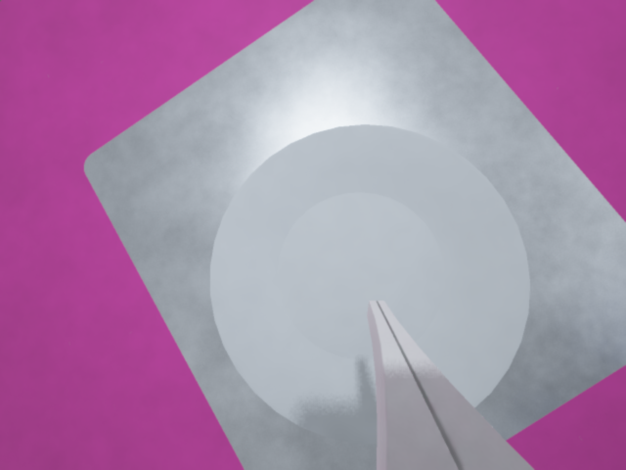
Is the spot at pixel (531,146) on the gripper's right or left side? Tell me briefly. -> Right, I think.
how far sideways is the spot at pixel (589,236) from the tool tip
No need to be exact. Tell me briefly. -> About 8 inches to the right, I think.
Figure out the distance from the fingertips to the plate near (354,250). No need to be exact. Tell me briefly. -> The fingertips are 5 inches from the plate near (354,250).
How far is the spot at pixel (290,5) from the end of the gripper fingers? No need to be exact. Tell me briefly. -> 12 inches in a straight line.
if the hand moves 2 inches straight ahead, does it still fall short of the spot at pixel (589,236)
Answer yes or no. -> yes
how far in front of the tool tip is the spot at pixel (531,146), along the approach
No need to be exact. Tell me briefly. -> 6 inches in the pointing direction.
